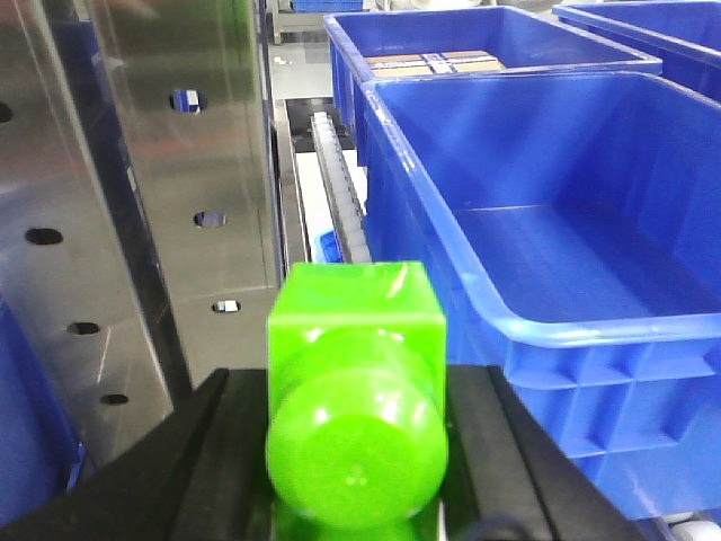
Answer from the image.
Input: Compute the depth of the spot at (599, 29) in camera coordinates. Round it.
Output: About 90 centimetres from the camera.
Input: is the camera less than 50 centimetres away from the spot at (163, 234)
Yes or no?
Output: Yes.
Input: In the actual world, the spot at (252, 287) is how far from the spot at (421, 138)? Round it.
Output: Straight line: 41 centimetres.
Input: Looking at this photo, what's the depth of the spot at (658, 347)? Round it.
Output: Roughly 25 centimetres from the viewpoint.
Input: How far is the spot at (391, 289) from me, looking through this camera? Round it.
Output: The spot at (391, 289) sits about 10 centimetres away.
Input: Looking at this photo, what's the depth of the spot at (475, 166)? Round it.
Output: The depth is 64 centimetres.
